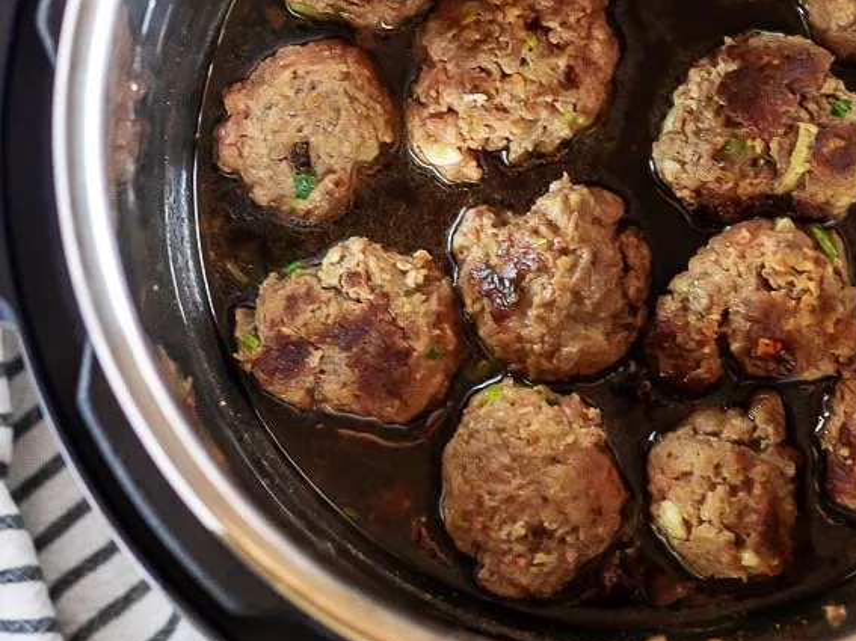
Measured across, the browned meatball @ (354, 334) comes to two inches.
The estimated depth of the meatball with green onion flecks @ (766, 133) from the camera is nineteen inches.
